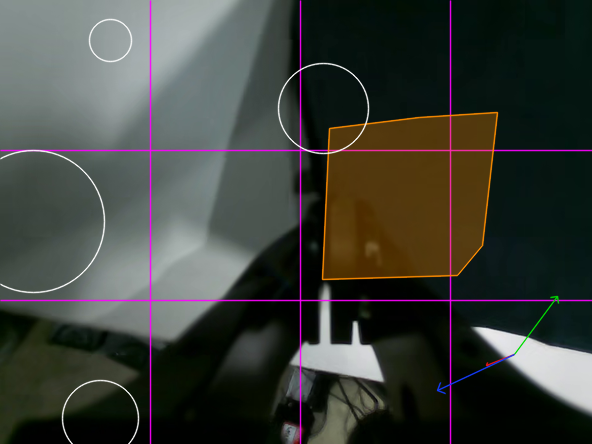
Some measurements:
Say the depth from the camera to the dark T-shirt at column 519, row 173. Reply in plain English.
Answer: The photo places the dark T-shirt at column 519, row 173 at a depth of 15.8 cm.
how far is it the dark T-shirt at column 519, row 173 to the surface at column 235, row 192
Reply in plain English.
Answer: The distance separating the dark T-shirt at column 519, row 173 and the surface at column 235, row 192 is roughly 14.3 cm.
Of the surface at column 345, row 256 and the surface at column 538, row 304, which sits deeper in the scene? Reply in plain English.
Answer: Comparing how far the surface at column 345, row 256 and the surface at column 538, row 304 are from the camera, the farther is the surface at column 538, row 304.
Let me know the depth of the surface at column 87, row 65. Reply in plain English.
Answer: The surface at column 87, row 65 has a depth from the camera of 15.9 cm.
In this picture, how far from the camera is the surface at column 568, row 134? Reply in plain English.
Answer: The estimated depth of the surface at column 568, row 134 from the camera is 15.7 cm.
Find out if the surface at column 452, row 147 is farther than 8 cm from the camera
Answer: yes
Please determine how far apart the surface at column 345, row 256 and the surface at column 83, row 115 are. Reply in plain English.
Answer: Between the surface at column 345, row 256 and the surface at column 83, row 115, the distance is 13.6 cm.
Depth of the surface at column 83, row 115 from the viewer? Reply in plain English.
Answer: The range from the camera to the surface at column 83, row 115 is 15.8 cm.
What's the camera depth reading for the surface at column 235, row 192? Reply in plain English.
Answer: As far as I can tell, the surface at column 235, row 192 is 16.9 cm from the camera.
